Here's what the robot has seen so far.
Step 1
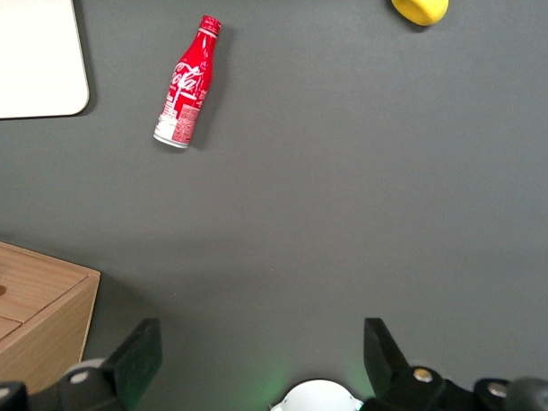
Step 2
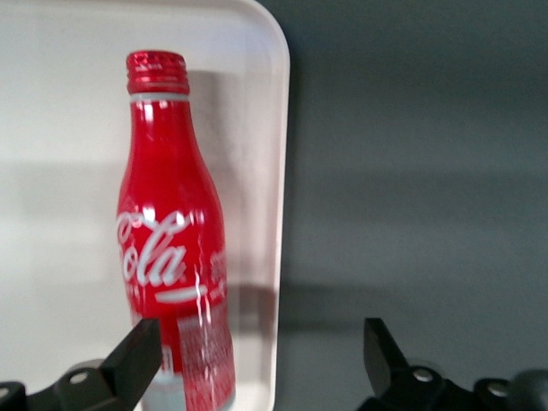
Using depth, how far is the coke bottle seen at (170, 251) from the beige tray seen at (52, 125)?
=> 11.6 cm
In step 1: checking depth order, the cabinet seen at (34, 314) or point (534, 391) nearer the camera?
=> point (534, 391)
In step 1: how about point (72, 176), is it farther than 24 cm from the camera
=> yes
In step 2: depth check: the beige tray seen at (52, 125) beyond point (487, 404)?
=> yes
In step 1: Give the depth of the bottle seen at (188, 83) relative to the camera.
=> 48.1 cm
